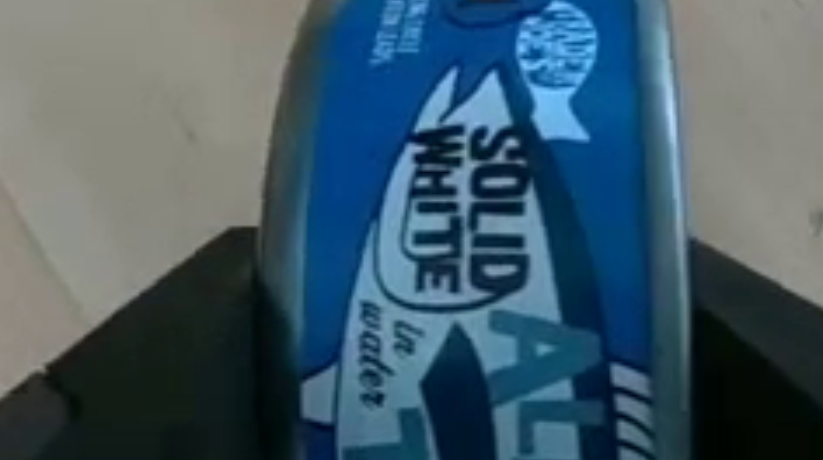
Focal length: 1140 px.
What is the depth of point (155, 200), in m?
0.183
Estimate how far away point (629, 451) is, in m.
0.082
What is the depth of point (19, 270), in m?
0.186
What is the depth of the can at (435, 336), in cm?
8.6
